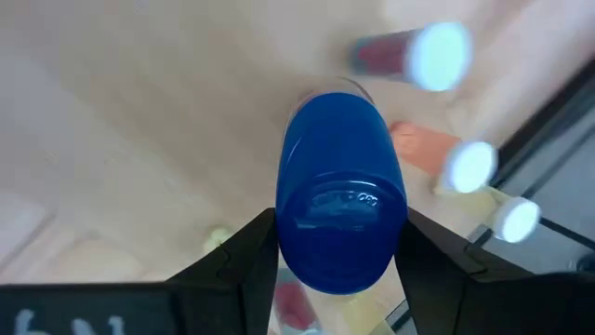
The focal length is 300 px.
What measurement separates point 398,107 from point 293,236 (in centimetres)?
13.2

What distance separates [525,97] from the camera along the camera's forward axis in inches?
10.96

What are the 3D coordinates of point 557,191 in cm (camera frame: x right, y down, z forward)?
(29.5, 2.7, 34.7)

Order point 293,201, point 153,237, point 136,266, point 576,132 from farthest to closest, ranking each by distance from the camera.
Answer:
point 576,132 > point 136,266 > point 153,237 > point 293,201

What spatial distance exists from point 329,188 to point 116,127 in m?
0.120

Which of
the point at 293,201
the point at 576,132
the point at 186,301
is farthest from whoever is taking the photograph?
the point at 576,132

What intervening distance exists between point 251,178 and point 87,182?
0.083 m

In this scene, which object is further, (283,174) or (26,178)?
(26,178)

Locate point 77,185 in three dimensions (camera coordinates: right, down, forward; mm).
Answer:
(-114, 9, 151)

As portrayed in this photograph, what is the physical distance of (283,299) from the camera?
18.2 centimetres

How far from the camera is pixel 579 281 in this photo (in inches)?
1.52

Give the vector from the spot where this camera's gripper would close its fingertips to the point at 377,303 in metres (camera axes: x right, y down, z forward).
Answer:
(0.052, 0.095, 0.142)

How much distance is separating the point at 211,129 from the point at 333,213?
9.9cm

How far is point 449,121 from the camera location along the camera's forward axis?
0.262 metres

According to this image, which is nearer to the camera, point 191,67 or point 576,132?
point 191,67

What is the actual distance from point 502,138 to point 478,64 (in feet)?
0.271

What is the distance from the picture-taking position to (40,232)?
0.196m

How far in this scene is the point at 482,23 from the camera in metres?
0.237

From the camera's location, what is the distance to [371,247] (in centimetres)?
9.2

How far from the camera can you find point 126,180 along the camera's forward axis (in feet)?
0.515

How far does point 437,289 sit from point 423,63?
0.271 ft

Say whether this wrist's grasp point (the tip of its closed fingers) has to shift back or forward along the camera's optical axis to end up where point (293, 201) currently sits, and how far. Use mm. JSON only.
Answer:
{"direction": "back", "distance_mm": 22}

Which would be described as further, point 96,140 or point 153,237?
point 153,237

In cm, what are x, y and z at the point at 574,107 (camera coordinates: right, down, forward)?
(25.2, -5.7, 27.8)

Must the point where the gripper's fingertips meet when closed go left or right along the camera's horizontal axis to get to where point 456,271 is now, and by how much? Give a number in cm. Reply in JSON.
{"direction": "right", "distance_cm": 2.2}

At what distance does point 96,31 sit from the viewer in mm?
130

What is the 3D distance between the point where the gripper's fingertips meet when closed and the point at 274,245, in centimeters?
2.4
